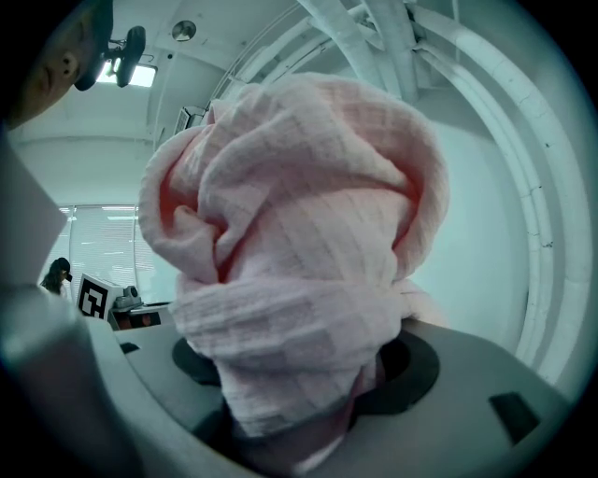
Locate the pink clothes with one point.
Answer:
(289, 261)

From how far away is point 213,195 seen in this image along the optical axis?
73 millimetres

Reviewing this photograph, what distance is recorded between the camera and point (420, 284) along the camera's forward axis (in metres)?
0.47
